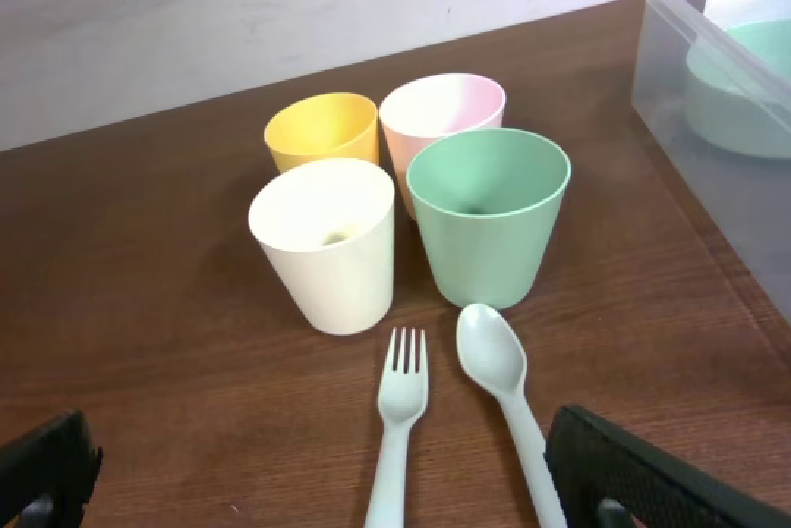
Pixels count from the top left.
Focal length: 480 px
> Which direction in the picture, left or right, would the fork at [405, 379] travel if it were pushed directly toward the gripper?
left
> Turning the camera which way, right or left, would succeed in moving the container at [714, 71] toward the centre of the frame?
right
